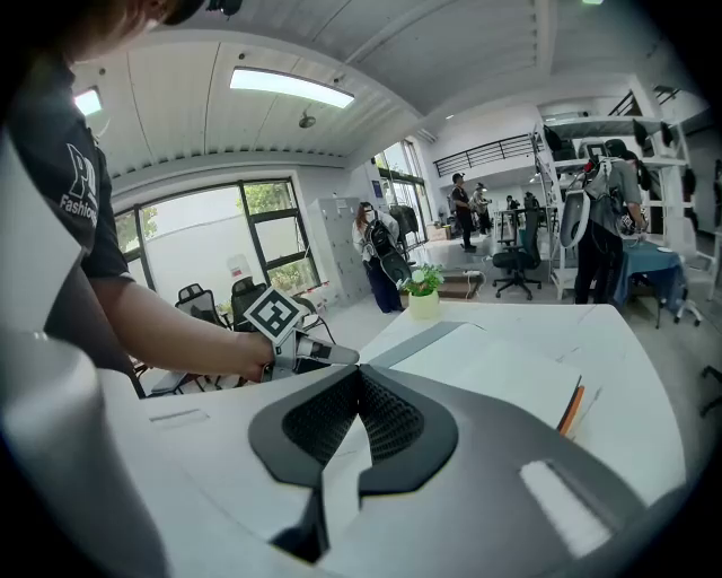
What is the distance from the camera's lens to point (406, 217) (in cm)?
405.8

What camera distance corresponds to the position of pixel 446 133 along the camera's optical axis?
482.7 cm

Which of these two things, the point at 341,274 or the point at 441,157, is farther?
the point at 441,157

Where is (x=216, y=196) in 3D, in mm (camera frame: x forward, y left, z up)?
(2041, 2316, 1383)

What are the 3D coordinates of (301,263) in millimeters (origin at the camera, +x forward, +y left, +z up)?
(3151, 1152, 392)

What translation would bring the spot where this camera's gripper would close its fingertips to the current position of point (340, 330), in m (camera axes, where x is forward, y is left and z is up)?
(2.085, 0.280, -0.555)

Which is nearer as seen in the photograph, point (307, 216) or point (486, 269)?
point (486, 269)

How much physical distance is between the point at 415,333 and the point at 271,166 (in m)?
3.26

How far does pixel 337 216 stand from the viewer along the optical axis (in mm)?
2762

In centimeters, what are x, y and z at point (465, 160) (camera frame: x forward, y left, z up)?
(497.7, -386.3, 460.7)

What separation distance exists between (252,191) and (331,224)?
1.52 metres

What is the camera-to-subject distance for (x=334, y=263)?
2762 millimetres

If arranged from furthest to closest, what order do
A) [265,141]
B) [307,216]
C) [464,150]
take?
[464,150] > [307,216] > [265,141]

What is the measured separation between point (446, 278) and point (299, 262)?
256.4 centimetres

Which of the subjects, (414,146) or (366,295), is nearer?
(366,295)

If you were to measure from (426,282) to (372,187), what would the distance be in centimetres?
420.7

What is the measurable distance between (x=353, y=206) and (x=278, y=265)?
174.7cm

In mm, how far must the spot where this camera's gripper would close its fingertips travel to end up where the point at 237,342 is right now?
208

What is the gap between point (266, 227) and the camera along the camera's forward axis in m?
2.64

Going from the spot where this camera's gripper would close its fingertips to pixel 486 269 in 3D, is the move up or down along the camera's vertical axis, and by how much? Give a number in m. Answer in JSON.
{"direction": "up", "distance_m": 0.288}

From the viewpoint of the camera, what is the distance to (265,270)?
2619 mm

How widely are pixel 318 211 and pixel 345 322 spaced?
1.77 metres

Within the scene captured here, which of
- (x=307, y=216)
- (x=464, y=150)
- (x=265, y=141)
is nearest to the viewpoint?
(x=265, y=141)

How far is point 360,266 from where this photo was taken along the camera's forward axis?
3.12 m

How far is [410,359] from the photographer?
0.27 metres

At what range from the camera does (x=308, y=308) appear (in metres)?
1.88

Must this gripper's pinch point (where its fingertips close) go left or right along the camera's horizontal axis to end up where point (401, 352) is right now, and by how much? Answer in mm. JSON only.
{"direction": "right", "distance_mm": 82}
